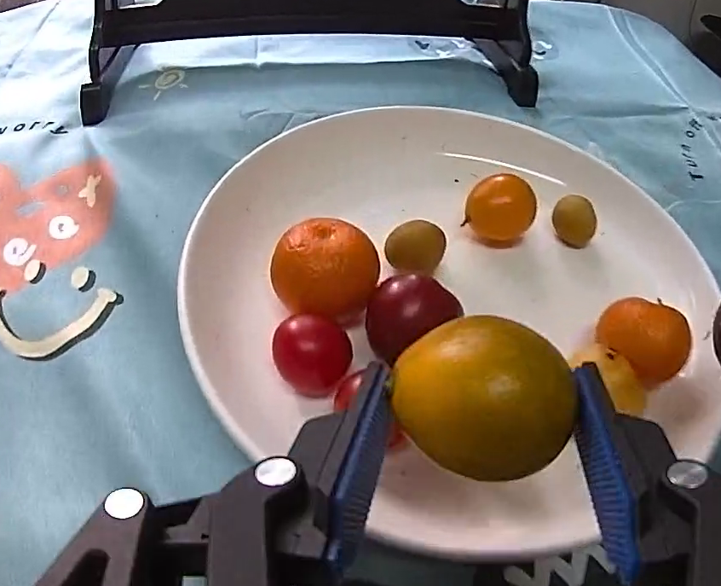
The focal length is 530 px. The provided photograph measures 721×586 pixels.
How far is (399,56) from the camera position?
1.387ft

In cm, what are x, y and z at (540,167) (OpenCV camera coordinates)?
(10.9, -7.7, 30.1)

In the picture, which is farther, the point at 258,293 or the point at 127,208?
the point at 127,208

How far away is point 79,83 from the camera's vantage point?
361 millimetres

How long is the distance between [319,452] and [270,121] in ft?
0.901

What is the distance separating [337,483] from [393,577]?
0.350 ft

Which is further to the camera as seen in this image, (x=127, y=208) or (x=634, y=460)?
(x=127, y=208)

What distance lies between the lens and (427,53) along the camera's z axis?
437 millimetres

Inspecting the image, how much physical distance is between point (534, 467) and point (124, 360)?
0.593 feet

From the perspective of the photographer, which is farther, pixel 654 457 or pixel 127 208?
pixel 127 208

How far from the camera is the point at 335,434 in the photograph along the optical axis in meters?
0.098

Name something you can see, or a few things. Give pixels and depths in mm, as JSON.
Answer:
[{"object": "white plate", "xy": [276, 177], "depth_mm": 266}, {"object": "yellow-orange fruit", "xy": [485, 395], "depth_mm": 100}]

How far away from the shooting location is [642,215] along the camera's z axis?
0.268 m

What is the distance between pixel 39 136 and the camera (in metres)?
0.307

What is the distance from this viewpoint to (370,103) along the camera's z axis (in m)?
0.360

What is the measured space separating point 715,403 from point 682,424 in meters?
0.017

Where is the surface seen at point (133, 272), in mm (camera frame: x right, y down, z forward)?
(-115, -8, 246)

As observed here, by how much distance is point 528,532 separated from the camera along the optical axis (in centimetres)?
15.4
